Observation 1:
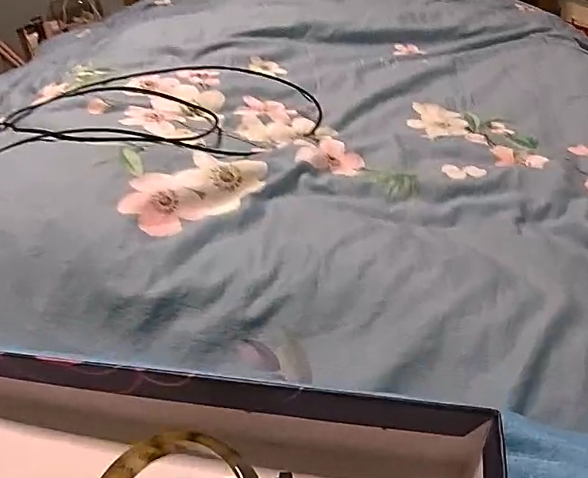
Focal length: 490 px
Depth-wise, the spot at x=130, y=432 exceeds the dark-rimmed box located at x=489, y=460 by 32 mm.
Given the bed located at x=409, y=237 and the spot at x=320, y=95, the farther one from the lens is the spot at x=320, y=95.
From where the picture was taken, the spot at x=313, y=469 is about 139 mm away.
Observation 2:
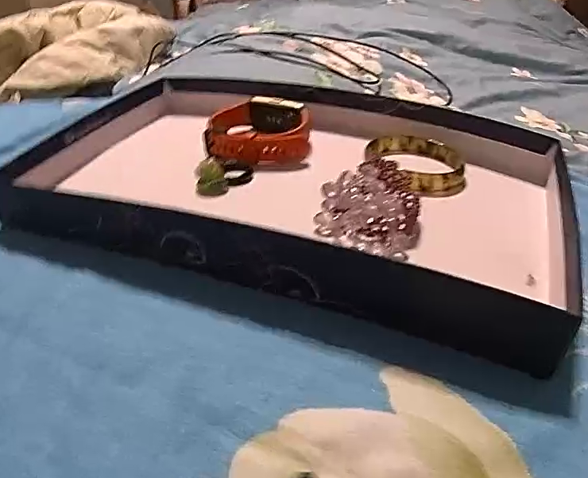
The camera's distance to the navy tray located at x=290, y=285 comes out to 190 mm.
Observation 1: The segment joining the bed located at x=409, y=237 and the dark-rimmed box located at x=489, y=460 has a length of 281 mm.
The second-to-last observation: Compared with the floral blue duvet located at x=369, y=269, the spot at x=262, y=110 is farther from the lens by 304 mm.
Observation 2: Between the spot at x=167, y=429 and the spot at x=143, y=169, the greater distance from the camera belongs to the spot at x=143, y=169.
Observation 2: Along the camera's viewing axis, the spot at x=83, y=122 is 309 mm out.
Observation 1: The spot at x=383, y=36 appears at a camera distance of 913 mm.
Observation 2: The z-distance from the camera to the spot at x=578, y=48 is 1295 mm.
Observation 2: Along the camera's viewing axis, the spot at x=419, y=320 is 172 mm out.
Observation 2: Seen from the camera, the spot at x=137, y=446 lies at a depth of 137 mm.
